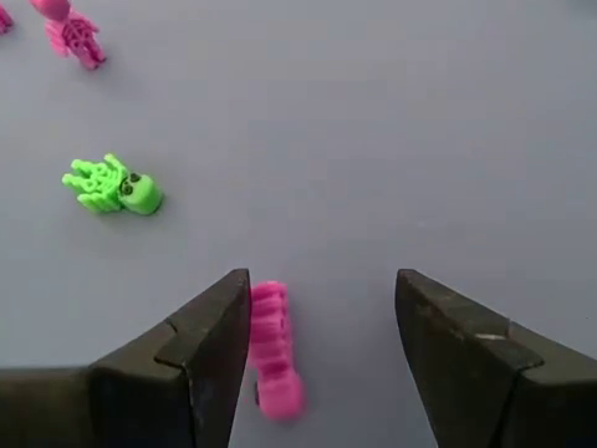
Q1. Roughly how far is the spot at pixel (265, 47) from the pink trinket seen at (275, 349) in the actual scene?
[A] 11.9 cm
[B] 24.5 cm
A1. [A]

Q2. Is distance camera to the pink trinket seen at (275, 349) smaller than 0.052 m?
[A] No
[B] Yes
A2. [A]

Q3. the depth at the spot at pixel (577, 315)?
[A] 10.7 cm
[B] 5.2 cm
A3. [A]

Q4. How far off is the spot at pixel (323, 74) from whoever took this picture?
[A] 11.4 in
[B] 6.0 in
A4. [B]

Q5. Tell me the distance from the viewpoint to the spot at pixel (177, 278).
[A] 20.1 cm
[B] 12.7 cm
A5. [B]

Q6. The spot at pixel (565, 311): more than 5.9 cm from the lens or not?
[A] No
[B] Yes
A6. [B]

